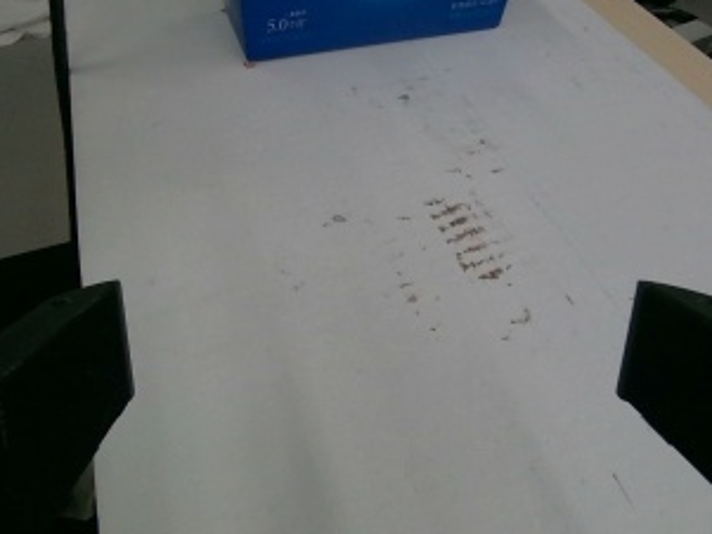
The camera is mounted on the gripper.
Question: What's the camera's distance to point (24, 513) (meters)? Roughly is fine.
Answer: 0.06 meters

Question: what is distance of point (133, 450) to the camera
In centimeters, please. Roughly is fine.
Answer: 24 centimeters

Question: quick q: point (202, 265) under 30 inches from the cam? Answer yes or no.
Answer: yes

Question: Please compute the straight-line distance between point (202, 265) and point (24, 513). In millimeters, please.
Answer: 257 millimeters

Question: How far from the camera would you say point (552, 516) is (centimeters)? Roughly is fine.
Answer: 24 centimeters

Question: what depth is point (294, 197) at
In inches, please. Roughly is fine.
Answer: 14 inches

